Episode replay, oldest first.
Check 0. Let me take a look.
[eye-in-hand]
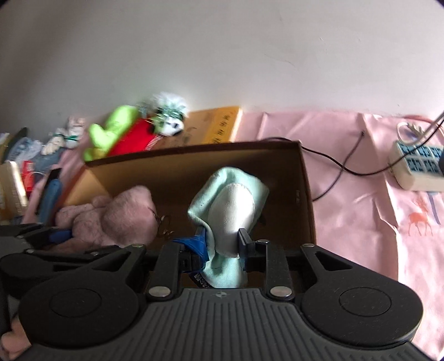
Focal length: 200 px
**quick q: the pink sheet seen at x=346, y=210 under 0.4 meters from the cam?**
yes

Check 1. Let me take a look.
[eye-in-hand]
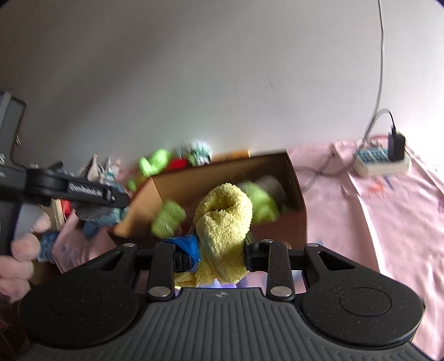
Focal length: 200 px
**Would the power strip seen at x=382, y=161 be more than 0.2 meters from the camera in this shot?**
yes

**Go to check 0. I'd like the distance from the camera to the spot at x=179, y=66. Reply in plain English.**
The spot at x=179, y=66 sits about 0.416 meters away.

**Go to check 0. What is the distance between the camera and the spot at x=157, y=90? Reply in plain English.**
Approximately 0.475 meters.

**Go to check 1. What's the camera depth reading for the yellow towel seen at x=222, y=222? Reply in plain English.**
Looks like 0.116 meters.

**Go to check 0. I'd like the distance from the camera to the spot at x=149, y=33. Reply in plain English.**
It's 0.359 meters away.

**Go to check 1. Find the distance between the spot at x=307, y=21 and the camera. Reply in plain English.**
Approximately 0.438 meters.

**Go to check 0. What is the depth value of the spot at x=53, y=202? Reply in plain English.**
I'd say 0.404 meters.

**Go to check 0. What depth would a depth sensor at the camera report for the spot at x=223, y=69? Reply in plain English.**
I'd say 0.404 meters.

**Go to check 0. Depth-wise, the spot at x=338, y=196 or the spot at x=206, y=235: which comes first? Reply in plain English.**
I'd say the spot at x=206, y=235.

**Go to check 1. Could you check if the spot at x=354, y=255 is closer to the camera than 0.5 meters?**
yes

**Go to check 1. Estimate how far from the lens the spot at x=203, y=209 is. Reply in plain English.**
0.138 meters or so.

